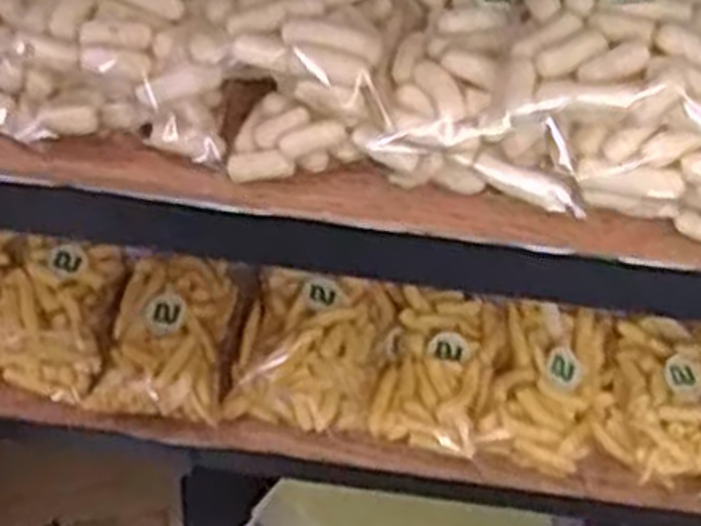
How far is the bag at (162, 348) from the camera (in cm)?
78.8
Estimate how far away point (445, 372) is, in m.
0.758
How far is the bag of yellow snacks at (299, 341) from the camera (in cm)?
78.4
